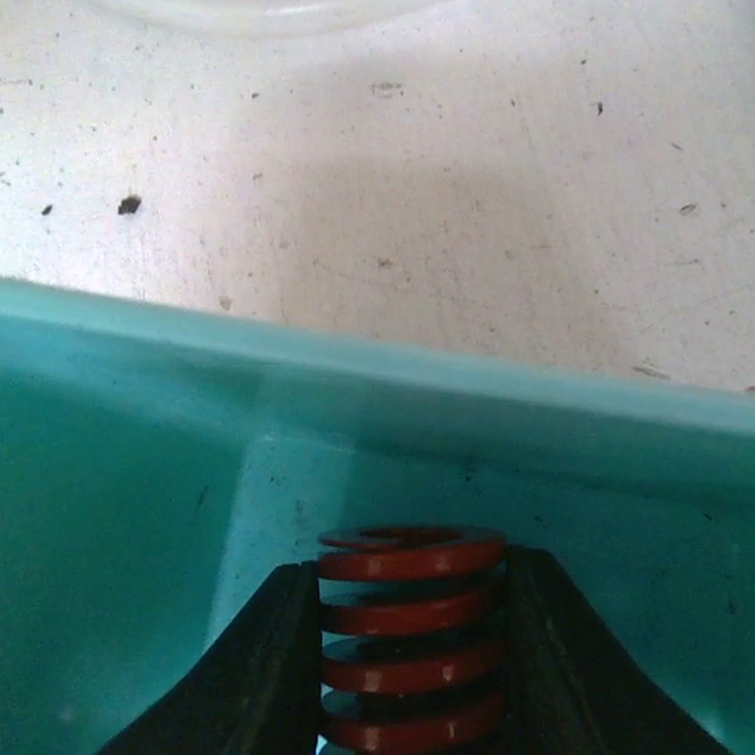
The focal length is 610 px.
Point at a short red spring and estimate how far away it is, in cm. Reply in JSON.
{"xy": [417, 680], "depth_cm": 8.0}
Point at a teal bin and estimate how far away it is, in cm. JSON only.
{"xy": [112, 463], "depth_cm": 8.0}
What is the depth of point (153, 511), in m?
0.091
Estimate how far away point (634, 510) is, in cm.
10.5
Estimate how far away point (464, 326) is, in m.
0.116
